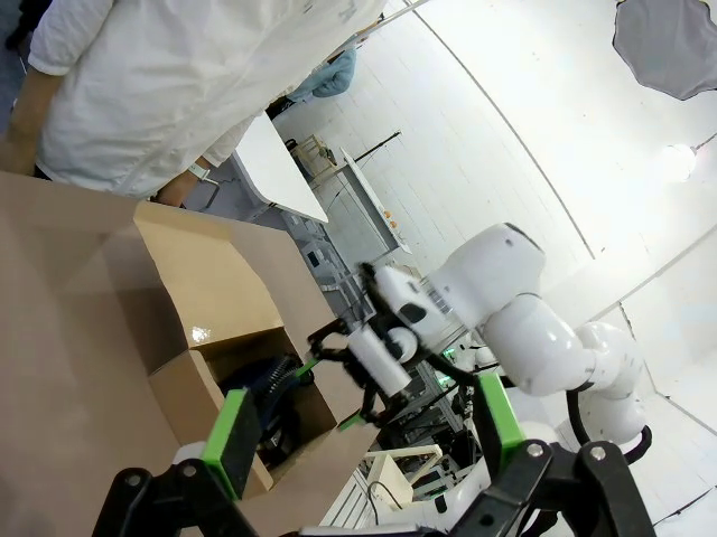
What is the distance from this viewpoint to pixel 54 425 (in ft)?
0.926

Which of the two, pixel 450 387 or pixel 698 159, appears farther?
pixel 698 159

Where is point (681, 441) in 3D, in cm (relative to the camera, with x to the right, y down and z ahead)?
(291.0, 151.4, 261.3)

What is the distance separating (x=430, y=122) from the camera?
422.8 cm

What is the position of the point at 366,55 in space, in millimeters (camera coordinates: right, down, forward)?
(78, -2641, 4406)

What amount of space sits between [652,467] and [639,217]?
8.298ft

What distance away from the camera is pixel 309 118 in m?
4.644

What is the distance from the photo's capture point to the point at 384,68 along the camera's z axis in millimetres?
4354

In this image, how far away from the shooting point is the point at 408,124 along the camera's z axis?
14.095ft

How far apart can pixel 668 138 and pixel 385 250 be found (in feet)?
11.379

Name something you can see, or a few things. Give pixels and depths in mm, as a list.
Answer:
- box [214, 290]: 515 mm

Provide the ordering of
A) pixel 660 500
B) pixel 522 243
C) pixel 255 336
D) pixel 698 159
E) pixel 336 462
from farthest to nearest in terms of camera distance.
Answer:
pixel 698 159 → pixel 660 500 → pixel 336 462 → pixel 255 336 → pixel 522 243

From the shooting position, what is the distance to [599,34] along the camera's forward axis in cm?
357.8

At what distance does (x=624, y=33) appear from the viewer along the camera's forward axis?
3.192 feet

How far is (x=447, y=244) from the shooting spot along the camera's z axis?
421.4 cm

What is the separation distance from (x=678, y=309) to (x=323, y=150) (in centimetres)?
420.7

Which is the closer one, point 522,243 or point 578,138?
point 522,243

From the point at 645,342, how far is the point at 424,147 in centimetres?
329.2
